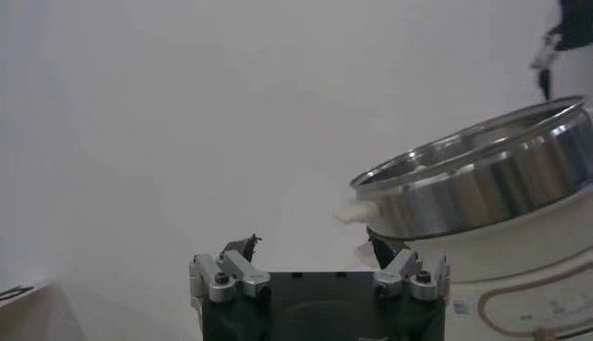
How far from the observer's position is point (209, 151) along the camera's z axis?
66.5 centimetres

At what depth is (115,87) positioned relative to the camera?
0.627m

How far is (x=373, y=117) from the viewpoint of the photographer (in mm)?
752

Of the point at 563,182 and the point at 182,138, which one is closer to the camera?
the point at 563,182

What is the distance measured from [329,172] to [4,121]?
667 millimetres

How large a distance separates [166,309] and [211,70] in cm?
52.2

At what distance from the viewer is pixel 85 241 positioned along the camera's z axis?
2.037 ft

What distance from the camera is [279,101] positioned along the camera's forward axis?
2.274 ft

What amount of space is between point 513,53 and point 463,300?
80.2cm

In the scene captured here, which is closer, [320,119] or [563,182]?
[563,182]

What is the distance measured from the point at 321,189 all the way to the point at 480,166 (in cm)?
44.5

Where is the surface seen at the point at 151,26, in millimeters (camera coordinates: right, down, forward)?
(-304, -312, 636)

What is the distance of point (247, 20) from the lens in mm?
676

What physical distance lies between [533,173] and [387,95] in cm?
51.5

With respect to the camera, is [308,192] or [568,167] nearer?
[568,167]

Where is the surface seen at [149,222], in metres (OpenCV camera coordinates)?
(-0.310, 0.100, 0.642)

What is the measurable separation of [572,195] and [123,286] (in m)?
0.740

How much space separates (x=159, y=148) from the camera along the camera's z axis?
0.645 metres

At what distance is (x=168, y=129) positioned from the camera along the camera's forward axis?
0.648 meters

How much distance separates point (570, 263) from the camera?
0.275 m

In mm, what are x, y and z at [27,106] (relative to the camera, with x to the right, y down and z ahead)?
(-532, -137, 599)
